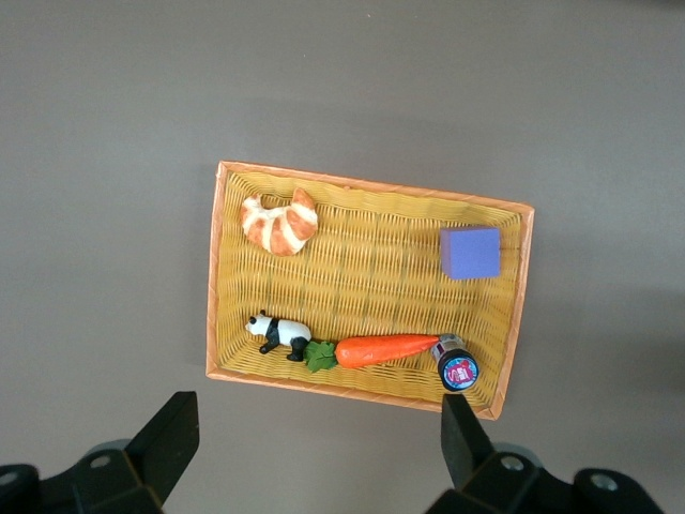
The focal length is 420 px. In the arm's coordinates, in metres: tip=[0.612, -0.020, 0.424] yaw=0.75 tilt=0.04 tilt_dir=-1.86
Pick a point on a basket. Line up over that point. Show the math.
Basket: at (367, 277)
Where the gripper would land: (348, 273)
Offset right in the image ≈ 0.027 m
Offset up in the image ≈ -0.006 m
Image right, in the arm's axes = (cos(yaw), sin(yaw)) = (cos(0.75), sin(0.75)) = (0.732, 0.682)
Image up, in the arm's axes = (-sin(yaw), cos(yaw)) = (-0.682, 0.732)
Move = offset right × image right + offset up × image up = 0.027 × (0.732, 0.682) + (-0.006) × (-0.682, 0.732) = (0.024, 0.014) m
Target = tip + move = (0.612, -0.020) + (0.024, 0.014) = (0.636, -0.006) m
Length of the move = √(0.024² + 0.014²) = 0.028 m
Lined up before moving (within 0.02 m)? 0.028 ≥ 0.02, so no
